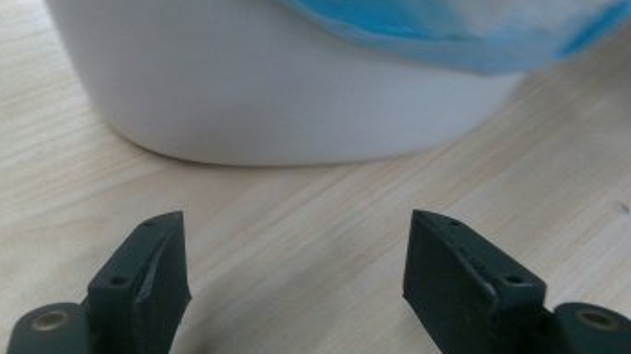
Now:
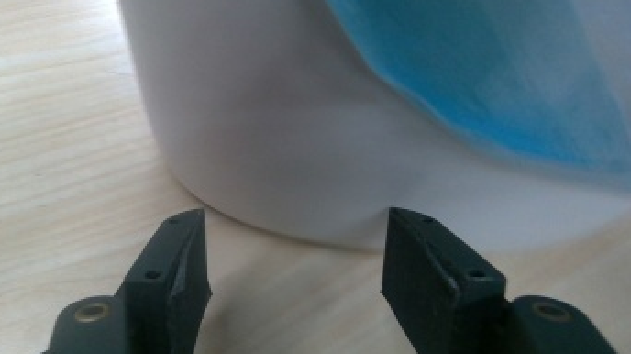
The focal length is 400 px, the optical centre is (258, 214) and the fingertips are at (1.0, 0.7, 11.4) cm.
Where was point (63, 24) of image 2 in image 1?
[3, 4]
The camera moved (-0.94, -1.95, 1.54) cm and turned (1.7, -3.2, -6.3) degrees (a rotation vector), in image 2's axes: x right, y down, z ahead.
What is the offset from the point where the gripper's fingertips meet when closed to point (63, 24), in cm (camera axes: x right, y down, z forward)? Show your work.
Match in image 1: (3, 4)
Lens distortion: small
Without the rotation = (3, 4) rotated by (-1.7, 3.2, 6.3) degrees = (59, 1)
Parallax in y = 1 − 24 = -23 px
Pixels from centre = 1 − 214 = -213 px
Depth = (focal length × move down − pixels from centre × move ahead) ÷ parallax = (400 × (-1.95) − (-213) × 1.54) ÷ (-23) = (-780 − (-328.02)) ÷ (-23) = -451.98 ÷ (-23) = 19.7 cm
Right of the camera ≈ -9.8 cm
Down from the camera ≈ -9.5 cm
From the fingertips = (right, down, depth) − fingertips = (-9.8, -9.5, 19.7) − (1.0, 0.7, 11.4) = (-10.8, -10.2, 8.3) cm
Would closing now pinch that exact spot? no
